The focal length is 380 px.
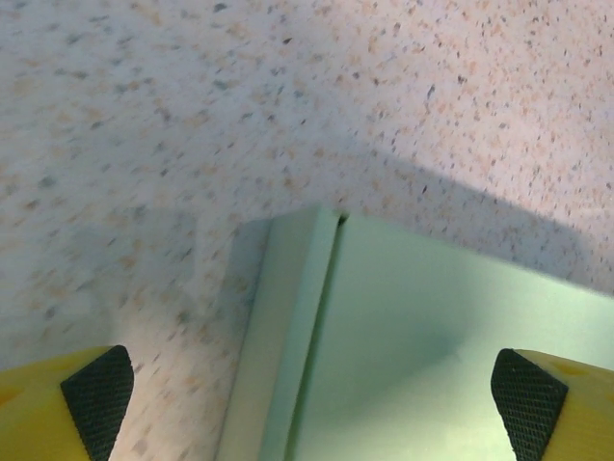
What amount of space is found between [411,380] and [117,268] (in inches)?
3.34

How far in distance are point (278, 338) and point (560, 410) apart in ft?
0.19

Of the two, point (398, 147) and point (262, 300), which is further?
point (398, 147)

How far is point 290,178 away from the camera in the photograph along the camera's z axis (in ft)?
0.42

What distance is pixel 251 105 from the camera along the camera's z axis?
0.12 metres

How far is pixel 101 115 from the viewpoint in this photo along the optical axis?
0.10 metres

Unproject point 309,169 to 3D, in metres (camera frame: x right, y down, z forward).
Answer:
(0.001, -0.021, 0.130)

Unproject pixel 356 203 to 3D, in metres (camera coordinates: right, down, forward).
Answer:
(0.018, -0.010, 0.136)

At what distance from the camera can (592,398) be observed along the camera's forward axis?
0.07m

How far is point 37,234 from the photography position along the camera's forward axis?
98 mm

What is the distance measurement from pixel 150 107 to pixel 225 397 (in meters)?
0.09

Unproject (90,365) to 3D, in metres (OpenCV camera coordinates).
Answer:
(-0.045, 0.028, 0.078)

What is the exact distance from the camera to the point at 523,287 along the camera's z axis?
0.11 meters

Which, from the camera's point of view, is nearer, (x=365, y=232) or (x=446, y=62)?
(x=365, y=232)

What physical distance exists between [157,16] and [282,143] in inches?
2.08

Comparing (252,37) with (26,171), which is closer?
(26,171)

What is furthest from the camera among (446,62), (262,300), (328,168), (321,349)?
(446,62)

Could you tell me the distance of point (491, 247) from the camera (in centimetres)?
16.2

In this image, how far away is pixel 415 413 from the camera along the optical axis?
0.310 ft

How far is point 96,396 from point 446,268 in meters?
0.09

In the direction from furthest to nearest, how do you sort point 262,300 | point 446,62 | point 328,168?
point 446,62 > point 328,168 > point 262,300

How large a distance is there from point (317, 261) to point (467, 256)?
4.5 centimetres

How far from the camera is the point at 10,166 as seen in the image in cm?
9.6
